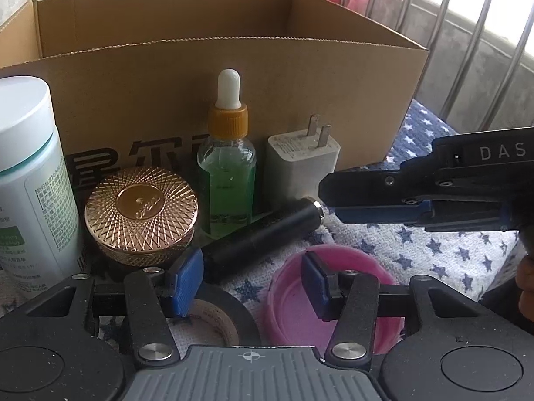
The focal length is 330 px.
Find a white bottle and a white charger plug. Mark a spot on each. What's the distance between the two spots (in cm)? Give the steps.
White bottle: at (7, 172), depth ≈ 8.8 cm
White charger plug: at (302, 165), depth ≈ 18.4 cm
Offset across the image ≈ 11.1 cm
Depth offset = 18.4 - 8.8 = 9.6 cm
Distance = sqrt(offset across the image^2 + depth offset^2) = sqrt(11.1^2 + 9.6^2) = 14.7 cm
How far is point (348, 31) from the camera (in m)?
0.275
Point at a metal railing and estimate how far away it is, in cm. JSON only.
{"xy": [485, 10], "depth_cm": 68.0}
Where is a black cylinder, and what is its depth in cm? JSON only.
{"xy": [261, 237], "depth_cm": 17.1}
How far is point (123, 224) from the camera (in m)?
0.136
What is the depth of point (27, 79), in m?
0.103
